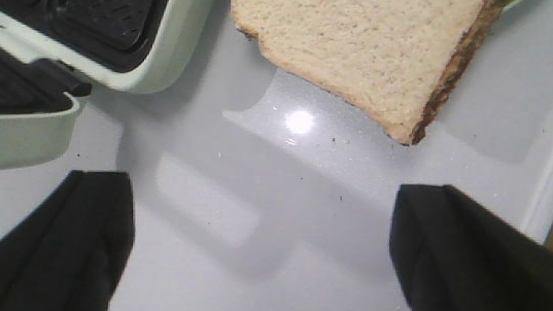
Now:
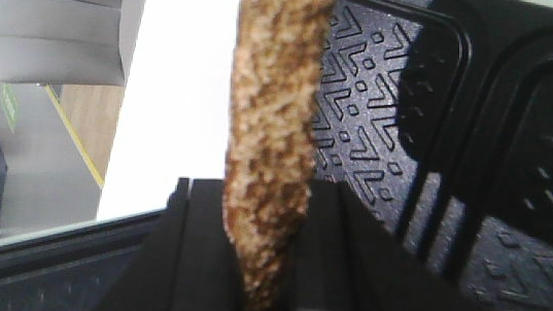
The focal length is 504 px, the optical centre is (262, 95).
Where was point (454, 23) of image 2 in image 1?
out of view
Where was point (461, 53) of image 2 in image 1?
out of view
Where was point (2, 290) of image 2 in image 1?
out of view
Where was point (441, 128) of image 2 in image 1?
out of view
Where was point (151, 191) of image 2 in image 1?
out of view
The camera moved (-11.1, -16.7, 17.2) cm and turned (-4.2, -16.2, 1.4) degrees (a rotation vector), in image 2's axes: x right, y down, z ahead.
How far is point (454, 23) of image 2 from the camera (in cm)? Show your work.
Same point in image 1: out of view, so can't triangulate
Depth ~ 20.0 cm
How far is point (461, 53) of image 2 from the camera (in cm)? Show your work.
Same point in image 1: out of view, so can't triangulate
Depth ~ 19.8 cm
